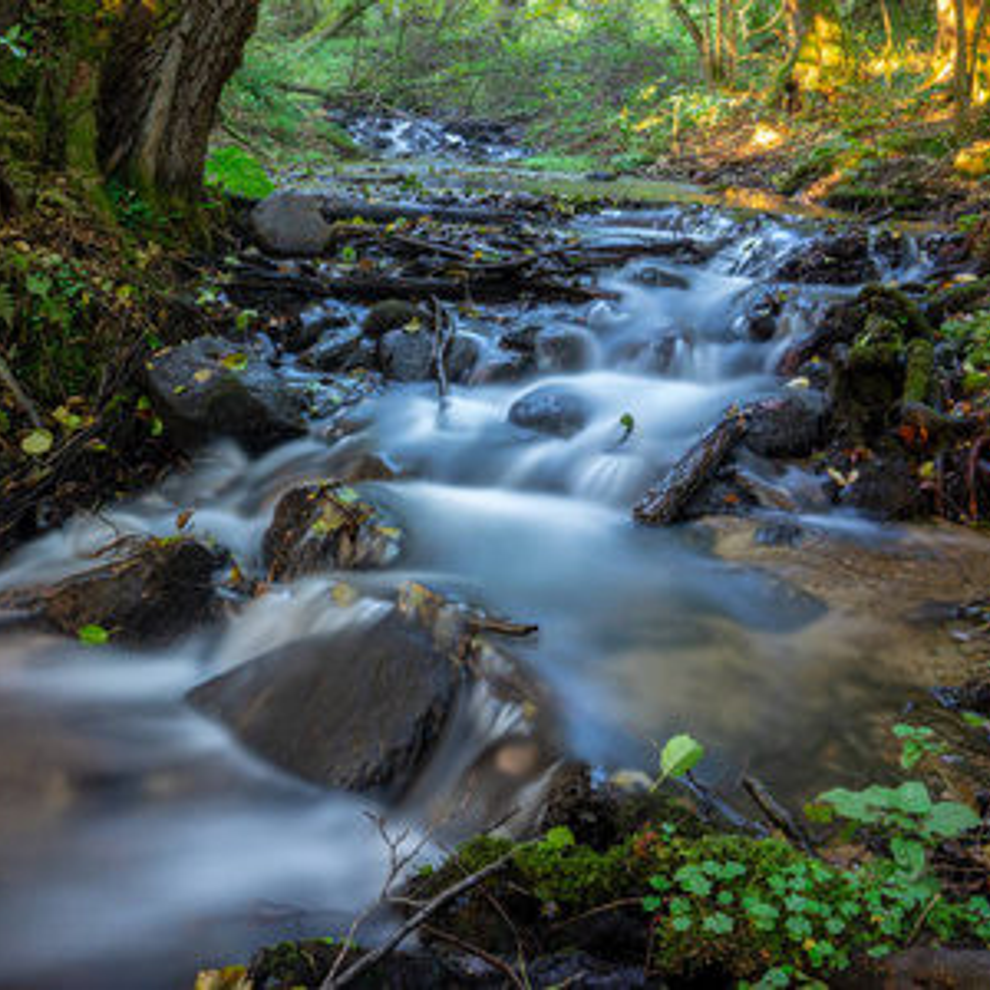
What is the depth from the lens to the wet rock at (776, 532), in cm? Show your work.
Edge pixels: (754, 532), (803, 532)
True size parallel to the image plane ≈ 26.4 cm
Size in pixels = 803 − 754 = 49 px
Focal length ≈ 850 px
Distance = focal length × true size / size in pixels = 850 × 26.4 / 49 = 458.0 cm
